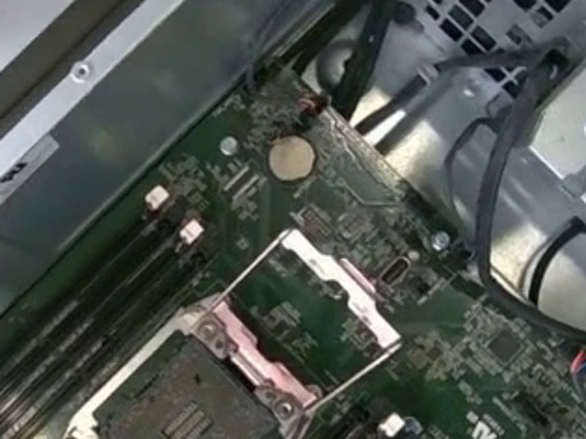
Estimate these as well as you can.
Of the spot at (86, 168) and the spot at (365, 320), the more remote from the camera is the spot at (365, 320).
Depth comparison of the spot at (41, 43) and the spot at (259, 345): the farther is the spot at (259, 345).
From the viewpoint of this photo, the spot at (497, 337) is 32.9 centimetres away.
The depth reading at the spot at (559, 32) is 29.5 centimetres.
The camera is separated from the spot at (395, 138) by 35.2 centimetres.
